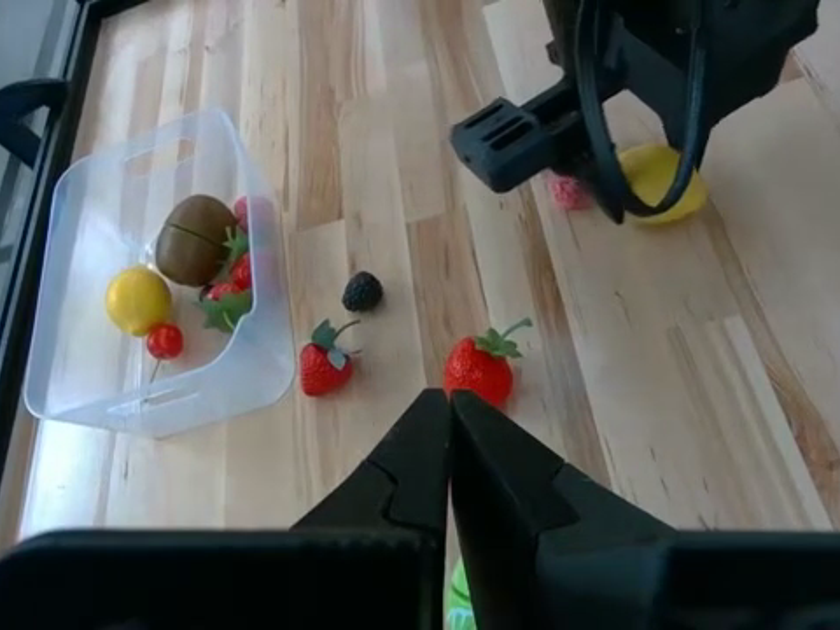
> Which side of the kiwi, right or left as the camera sees it, would you poke so that it slides farther from the yellow lemon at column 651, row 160?
Right
> If the image were mirrored left-to-right, which side would the yellow lemon be on relative to the kiwi, right or left?
Left
